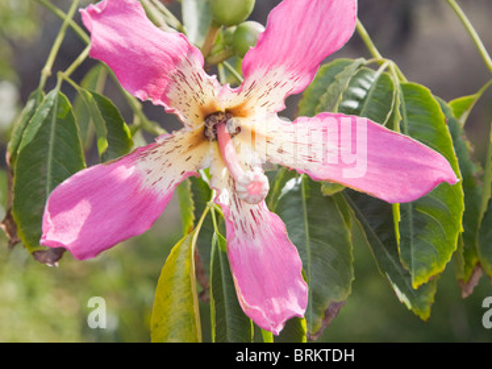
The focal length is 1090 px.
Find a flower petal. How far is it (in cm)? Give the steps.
Location: (354, 156)
Opposite edges: (254, 129), (457, 179)
Apparent span = sqrt((457 - 254)**2 + (179 - 129)**2) = 209 px
Real span ~ 6.4 cm
Depth = focal length * real span / apparent span = 1090 * 6.4 / 209 = 33.4 cm
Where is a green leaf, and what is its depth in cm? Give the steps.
Location: (433, 207)
Opposite edges: (425, 88), (430, 278)
Apparent span = sqrt((430 - 425)**2 + (278 - 88)**2) = 190 px
Real span ~ 6.2 cm
Depth = focal length * real span / apparent span = 1090 * 6.2 / 190 = 35.6 cm
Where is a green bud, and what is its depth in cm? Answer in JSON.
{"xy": [233, 1], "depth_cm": 36.3}
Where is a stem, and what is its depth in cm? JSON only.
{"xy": [59, 40], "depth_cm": 42.2}
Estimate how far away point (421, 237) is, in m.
0.356
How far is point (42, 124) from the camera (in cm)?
38.1
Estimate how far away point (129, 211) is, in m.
0.328
